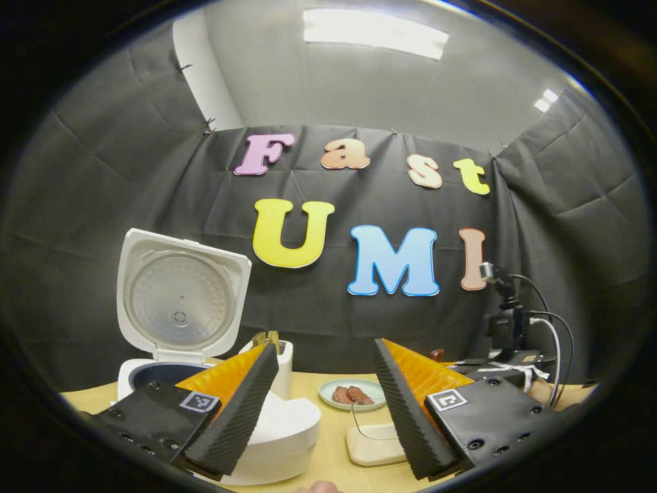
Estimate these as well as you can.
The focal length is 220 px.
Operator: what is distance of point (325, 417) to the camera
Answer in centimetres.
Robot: 38.9 centimetres
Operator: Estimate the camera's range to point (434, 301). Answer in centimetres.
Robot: 81.1 centimetres
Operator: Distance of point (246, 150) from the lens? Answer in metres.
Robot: 1.028 metres
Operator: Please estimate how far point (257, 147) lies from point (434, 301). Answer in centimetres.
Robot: 122.0 centimetres
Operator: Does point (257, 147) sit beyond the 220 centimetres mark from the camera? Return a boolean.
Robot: False
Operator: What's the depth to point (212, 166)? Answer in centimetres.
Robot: 98.3 centimetres
